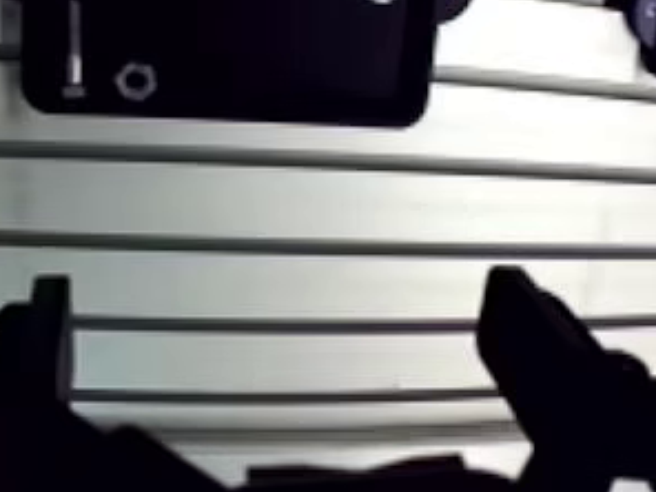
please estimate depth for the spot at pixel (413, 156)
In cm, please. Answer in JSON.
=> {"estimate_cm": 45.6}
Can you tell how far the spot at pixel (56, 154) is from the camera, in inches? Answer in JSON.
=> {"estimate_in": 16.2}
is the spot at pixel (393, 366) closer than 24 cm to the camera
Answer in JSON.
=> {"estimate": false}
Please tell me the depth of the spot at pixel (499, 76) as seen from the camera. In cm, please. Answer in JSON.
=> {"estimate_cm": 45.1}
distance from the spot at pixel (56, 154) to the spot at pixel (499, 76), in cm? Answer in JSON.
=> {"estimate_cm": 23.9}
